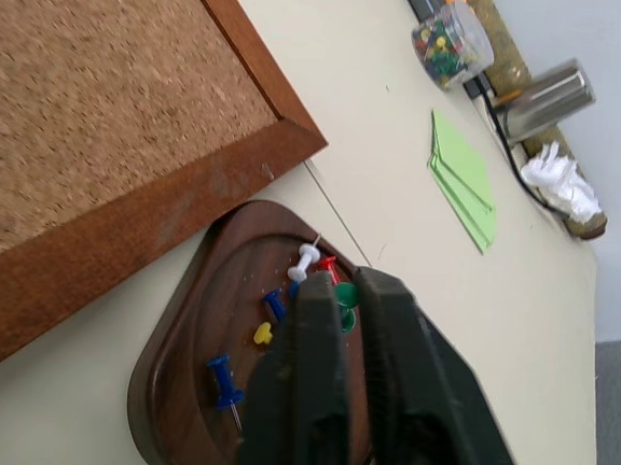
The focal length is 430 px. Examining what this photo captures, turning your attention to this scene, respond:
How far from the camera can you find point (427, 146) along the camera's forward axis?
328 millimetres

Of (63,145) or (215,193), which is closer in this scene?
(63,145)

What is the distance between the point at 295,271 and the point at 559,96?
460 millimetres

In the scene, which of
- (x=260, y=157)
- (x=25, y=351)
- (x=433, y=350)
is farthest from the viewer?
(x=260, y=157)

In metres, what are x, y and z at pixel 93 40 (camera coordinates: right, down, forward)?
(-0.062, -0.055, 0.119)

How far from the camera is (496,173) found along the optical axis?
436 millimetres

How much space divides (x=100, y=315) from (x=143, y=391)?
23mm

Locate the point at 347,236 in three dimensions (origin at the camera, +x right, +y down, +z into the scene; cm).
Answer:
(1.8, 0.2, 20.7)

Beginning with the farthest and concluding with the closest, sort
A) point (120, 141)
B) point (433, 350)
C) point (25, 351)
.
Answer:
point (120, 141) → point (25, 351) → point (433, 350)

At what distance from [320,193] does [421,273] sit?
0.088m

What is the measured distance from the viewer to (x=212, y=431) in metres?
0.109

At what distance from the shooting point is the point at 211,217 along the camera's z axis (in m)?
0.125

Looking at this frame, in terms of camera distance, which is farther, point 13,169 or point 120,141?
point 120,141

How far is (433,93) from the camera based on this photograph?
1.262 feet

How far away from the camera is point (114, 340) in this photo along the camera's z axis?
0.108 m

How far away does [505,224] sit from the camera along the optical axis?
393mm

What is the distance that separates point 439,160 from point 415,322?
0.277 metres

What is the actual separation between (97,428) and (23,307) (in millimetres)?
37

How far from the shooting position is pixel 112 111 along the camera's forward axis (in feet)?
0.380

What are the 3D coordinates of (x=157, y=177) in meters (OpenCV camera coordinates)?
(-0.043, -0.016, 0.118)

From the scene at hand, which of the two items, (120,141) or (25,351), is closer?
(25,351)

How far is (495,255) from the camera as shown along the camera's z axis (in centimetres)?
34.6

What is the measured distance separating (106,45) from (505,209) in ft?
1.252
